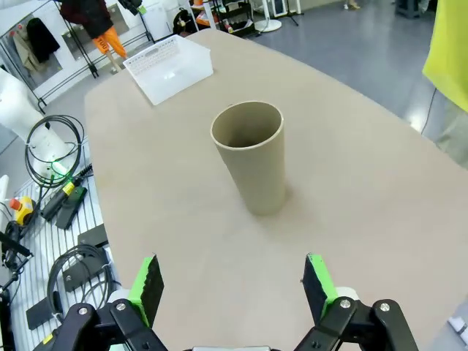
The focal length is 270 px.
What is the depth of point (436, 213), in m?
0.331
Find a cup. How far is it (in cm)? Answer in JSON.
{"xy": [252, 156], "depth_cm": 29.8}
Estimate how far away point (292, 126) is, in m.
0.505
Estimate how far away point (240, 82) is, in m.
0.642
